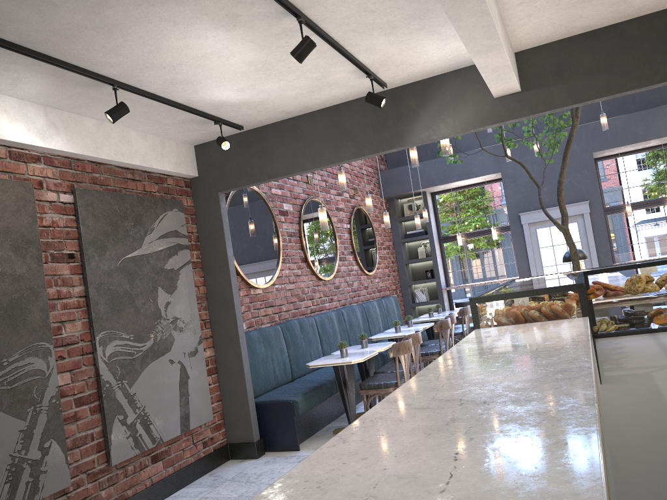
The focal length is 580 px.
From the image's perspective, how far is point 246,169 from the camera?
533 cm

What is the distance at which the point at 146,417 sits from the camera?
4484 mm

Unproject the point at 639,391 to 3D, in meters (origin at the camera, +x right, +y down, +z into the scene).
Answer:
(1.23, 0.55, 2.32)

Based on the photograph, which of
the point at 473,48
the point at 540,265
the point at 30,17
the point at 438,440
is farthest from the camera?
the point at 540,265

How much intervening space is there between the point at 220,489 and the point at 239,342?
4.34 ft

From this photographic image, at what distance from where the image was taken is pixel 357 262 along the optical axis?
9.32m

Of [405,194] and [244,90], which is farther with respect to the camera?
[405,194]

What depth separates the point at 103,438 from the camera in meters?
4.15

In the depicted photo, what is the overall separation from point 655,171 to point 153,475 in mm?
9336

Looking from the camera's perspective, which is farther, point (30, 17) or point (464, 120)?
point (464, 120)

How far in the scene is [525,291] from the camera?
2.66m

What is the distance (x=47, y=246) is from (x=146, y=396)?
4.53 ft

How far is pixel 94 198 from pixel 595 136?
8223 millimetres

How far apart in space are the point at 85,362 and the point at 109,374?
0.20 m

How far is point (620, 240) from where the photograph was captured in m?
10.1

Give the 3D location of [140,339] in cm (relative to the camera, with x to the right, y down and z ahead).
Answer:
(-153, 66, 456)

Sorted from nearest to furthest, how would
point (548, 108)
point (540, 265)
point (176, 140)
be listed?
point (548, 108), point (176, 140), point (540, 265)

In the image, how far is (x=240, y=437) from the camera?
539 centimetres

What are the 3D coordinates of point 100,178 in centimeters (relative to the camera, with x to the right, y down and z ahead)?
(-183, -60, 453)

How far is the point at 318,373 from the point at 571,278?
12.9ft

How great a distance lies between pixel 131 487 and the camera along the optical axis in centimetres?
431

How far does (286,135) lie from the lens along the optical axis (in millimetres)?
5165

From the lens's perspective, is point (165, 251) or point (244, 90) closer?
point (244, 90)
